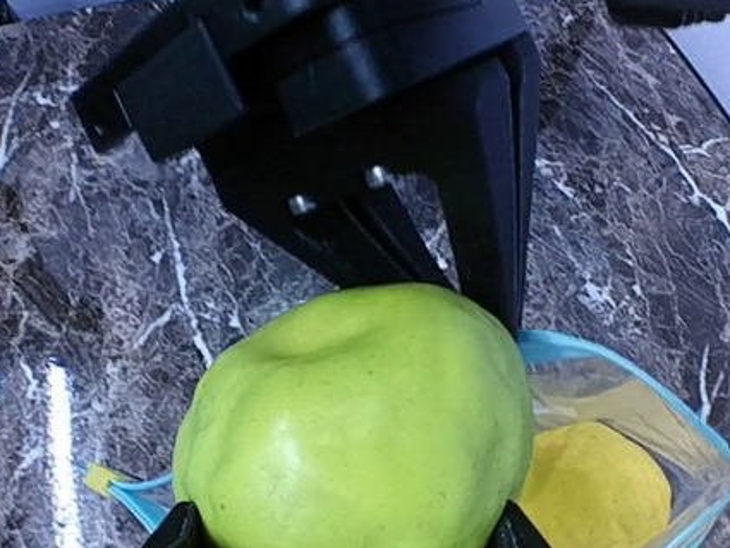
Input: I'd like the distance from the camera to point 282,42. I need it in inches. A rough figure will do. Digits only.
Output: 3
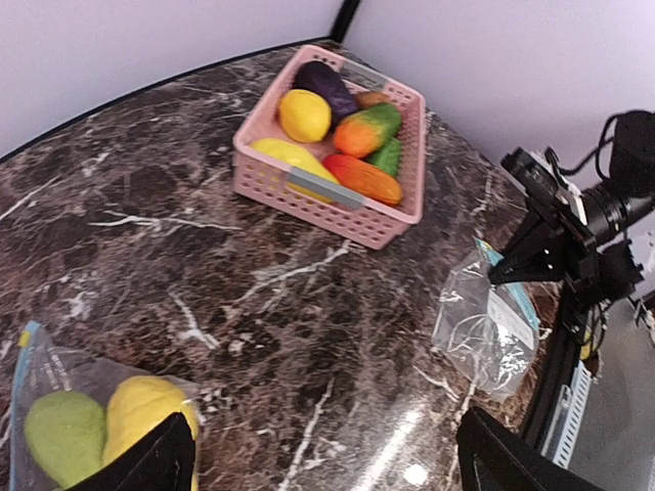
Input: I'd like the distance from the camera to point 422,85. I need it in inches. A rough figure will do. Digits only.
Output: 29
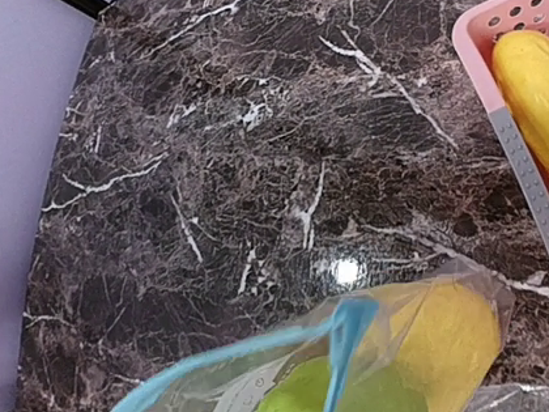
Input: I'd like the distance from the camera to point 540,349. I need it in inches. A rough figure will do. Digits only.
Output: 9
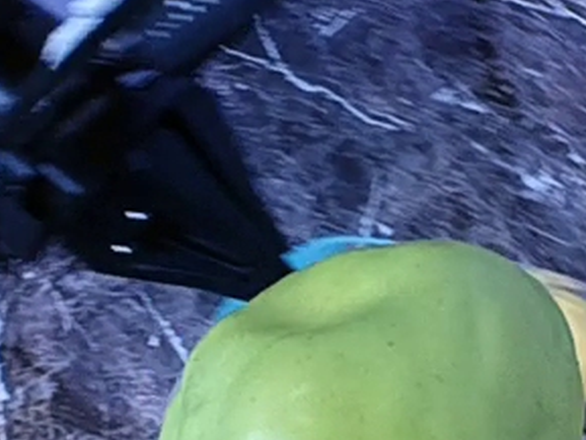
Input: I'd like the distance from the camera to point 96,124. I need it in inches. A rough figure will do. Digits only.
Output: 8
